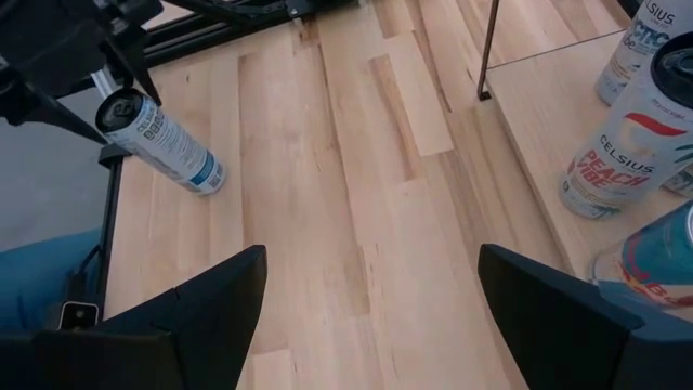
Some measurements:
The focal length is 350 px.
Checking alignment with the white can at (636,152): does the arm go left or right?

right

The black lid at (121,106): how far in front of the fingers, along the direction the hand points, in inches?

10.2 in

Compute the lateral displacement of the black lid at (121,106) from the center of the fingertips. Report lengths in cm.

23.1 cm to the left

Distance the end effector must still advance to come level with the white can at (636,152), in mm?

117 mm

